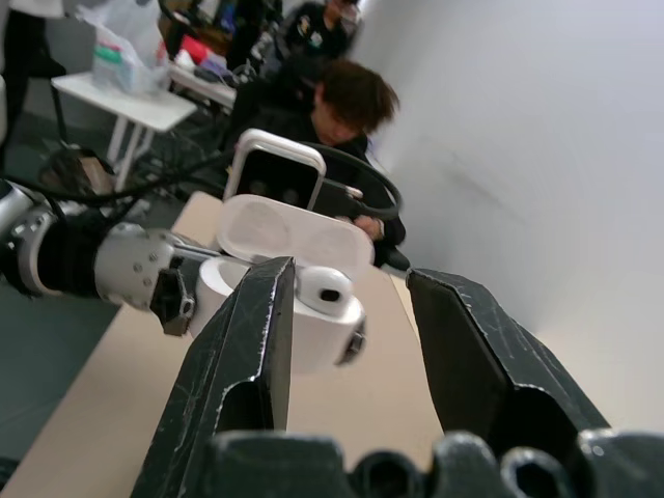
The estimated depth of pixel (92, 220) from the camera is 29.2 centimetres.
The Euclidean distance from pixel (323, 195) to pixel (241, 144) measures 5.2 centimetres.
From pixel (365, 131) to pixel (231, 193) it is 86.7 centimetres.
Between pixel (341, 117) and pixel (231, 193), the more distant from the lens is pixel (341, 117).
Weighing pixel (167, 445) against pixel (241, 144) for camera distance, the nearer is pixel (167, 445).
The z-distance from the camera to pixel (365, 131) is 103.0 centimetres.
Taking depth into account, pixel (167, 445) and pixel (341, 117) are 101.6 centimetres apart.
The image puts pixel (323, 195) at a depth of 23.0 centimetres.
